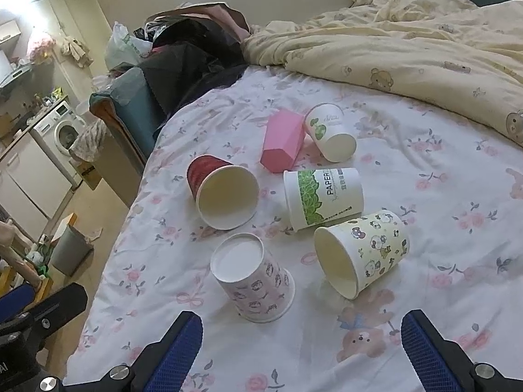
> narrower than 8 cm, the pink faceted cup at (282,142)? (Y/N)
Y.
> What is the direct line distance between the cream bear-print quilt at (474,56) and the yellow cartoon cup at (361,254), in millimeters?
523 mm.
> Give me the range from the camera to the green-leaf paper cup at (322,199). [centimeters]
29.9 cm.
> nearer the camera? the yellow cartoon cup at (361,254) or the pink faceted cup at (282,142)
The yellow cartoon cup.
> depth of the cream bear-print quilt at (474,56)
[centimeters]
41.0 cm.
